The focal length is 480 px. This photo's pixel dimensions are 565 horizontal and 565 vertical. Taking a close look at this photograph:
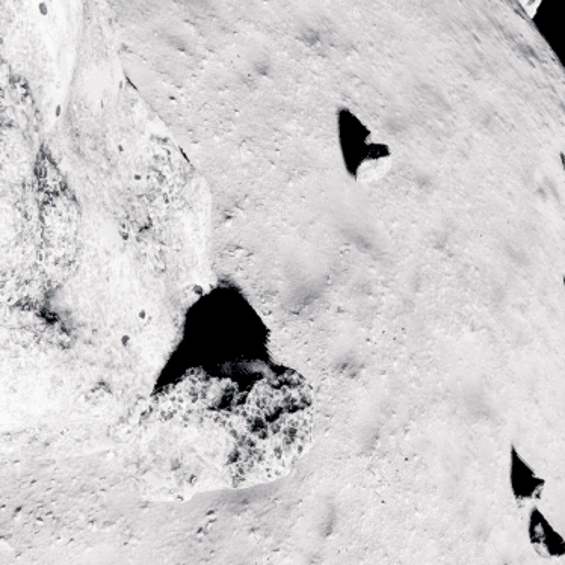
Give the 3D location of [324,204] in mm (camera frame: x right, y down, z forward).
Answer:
(546, -1055, 7354)

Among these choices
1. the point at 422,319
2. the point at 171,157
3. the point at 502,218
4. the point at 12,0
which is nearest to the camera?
the point at 12,0

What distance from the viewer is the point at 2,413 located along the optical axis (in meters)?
3.05

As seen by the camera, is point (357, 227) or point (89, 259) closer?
point (89, 259)

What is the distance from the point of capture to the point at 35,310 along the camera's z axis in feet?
10.1

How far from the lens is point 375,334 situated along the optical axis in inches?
291

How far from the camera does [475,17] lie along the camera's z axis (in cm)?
1378

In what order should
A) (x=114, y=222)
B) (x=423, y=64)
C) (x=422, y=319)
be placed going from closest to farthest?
(x=114, y=222), (x=422, y=319), (x=423, y=64)

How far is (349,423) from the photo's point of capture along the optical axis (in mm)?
6464

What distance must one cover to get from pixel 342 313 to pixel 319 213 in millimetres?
1454

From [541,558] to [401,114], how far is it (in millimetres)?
8844

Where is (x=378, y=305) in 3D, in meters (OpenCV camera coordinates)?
(1.41, 0.42, 7.64)

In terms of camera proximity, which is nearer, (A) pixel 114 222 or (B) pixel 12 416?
(B) pixel 12 416

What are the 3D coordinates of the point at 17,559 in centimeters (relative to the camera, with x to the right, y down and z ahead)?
(-207, 217, 327)

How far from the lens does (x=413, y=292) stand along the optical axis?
8428 mm

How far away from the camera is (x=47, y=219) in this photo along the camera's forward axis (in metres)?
3.05

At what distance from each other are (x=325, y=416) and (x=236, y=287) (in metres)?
2.04

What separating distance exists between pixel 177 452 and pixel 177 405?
19.0 inches

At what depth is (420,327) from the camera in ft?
27.3

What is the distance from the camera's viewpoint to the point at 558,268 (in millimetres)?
13970

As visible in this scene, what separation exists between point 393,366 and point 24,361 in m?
5.71

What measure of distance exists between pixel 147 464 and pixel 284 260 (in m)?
3.24

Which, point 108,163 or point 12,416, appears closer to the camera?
point 12,416
